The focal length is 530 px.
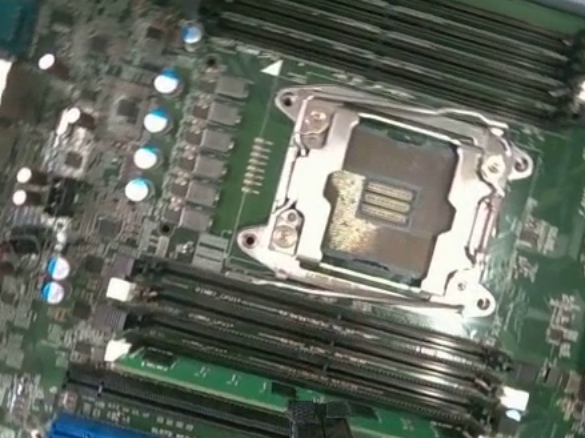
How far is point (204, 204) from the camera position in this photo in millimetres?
201

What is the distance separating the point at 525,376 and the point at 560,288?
0.041 m

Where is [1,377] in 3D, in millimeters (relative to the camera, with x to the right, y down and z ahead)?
(-113, 62, 202)

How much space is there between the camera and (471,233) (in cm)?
20.0

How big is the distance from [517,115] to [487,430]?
0.395 ft

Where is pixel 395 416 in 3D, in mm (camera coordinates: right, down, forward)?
(38, 74, 195)

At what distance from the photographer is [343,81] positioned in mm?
204

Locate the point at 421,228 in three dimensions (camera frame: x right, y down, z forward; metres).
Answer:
(0.050, 0.004, 0.201)

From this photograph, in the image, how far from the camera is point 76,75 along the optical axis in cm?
20.2

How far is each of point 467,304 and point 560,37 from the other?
0.358 feet

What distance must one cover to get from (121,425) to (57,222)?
8.3 cm

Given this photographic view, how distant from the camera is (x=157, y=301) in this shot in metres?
0.198

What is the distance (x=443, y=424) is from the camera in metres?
0.200

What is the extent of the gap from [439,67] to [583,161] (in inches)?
2.71

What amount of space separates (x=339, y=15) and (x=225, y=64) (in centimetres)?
4.8

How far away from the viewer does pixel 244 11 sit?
0.199 m

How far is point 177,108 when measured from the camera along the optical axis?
202mm

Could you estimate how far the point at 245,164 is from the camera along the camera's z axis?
0.666 feet
